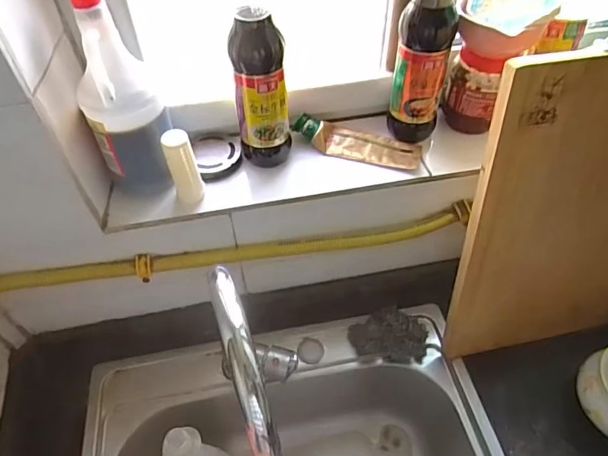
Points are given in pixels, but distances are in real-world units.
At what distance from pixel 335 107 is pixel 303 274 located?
0.26 m

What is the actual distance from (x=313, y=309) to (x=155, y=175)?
1.093 feet

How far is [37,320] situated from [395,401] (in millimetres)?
577

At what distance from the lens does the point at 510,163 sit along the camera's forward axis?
473mm

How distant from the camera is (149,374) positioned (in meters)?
0.69

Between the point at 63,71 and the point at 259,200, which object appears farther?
the point at 259,200

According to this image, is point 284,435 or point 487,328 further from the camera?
point 284,435

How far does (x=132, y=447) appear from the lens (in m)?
0.61

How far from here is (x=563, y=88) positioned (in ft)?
1.43

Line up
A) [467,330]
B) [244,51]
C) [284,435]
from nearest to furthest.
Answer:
1. [244,51]
2. [467,330]
3. [284,435]

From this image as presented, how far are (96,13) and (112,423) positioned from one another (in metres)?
0.52

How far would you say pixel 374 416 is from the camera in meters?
0.83

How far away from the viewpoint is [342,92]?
621 millimetres

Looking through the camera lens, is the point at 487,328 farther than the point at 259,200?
Yes

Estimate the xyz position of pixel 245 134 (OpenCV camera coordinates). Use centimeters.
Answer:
(-7.0, -11.3, 55.7)

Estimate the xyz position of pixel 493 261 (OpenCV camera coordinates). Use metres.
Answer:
(0.233, 0.042, 0.567)

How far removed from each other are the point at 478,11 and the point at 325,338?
1.606 feet

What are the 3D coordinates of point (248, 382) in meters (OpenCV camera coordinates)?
(-0.041, 0.114, 0.339)

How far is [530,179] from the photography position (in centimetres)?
49.4

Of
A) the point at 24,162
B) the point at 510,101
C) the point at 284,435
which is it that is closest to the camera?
the point at 510,101

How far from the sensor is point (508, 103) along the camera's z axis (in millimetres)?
437

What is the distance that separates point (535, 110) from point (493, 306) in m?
0.28

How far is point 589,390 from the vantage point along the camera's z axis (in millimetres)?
617
